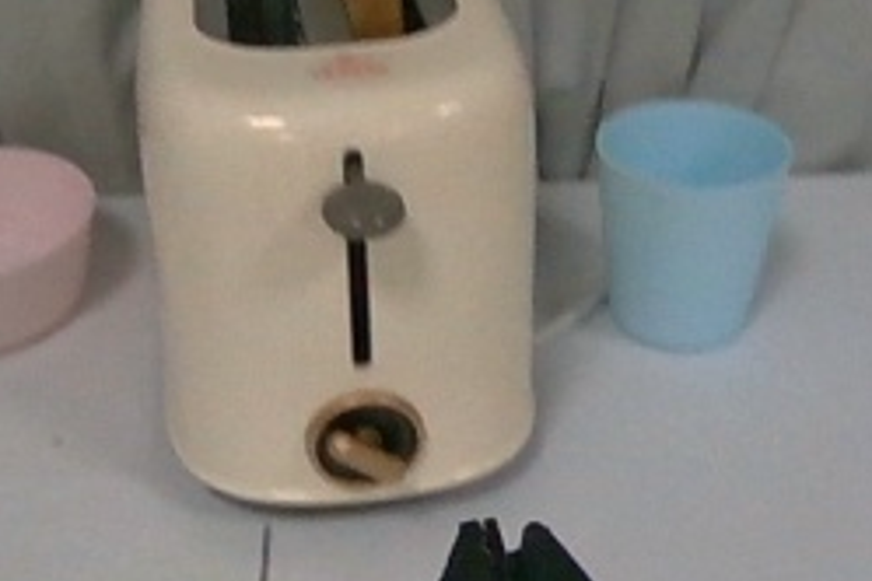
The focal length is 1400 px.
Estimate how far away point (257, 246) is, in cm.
43.1
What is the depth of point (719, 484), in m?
0.50
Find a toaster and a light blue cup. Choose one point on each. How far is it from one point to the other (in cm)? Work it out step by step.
Toaster: at (337, 176), depth ≈ 42.1 cm
Light blue cup: at (702, 211), depth ≈ 53.0 cm
Gap across the image ≈ 13.9 cm
Depth gap = 53.0 − 42.1 = 10.9 cm
Distance = √(gap across the image² + depth gap²) = √(13.9² + 10.9²) = 17.7 cm
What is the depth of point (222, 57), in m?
0.45
